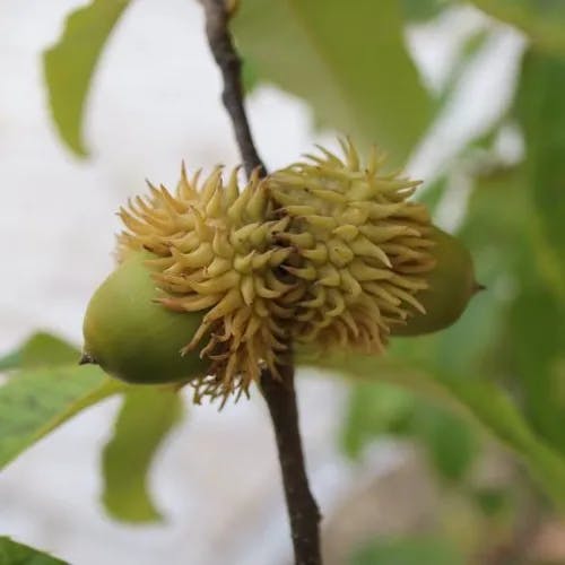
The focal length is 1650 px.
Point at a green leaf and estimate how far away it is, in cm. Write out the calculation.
Position in the image: (137, 451)
Endpoints: (119, 519), (155, 387)
Size in pixels = sqrt((155 - 119)**2 + (519 - 387)**2) = 137 px
True size ~ 2.8 cm
Distance = focal length * true size / size in pixels = 1650 * 2.8 / 137 = 33.7 cm
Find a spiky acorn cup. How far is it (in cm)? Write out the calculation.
Position in the image: (218, 271)
Endpoints: (182, 172), (257, 377)
Size in pixels = sqrt((257 - 182)**2 + (377 - 172)**2) = 218 px
True size ~ 3.3 cm
Distance = focal length * true size / size in pixels = 1650 * 3.3 / 218 = 25.0 cm
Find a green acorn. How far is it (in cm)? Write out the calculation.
Position in the image: (139, 329)
Endpoints: (105, 280), (175, 381)
Size in pixels = sqrt((175 - 105)**2 + (381 - 280)**2) = 123 px
True size ~ 1.8 cm
Distance = focal length * true size / size in pixels = 1650 * 1.8 / 123 = 24.1 cm
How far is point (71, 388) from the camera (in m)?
0.283
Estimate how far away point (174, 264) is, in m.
0.250
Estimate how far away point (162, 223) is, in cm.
25.5
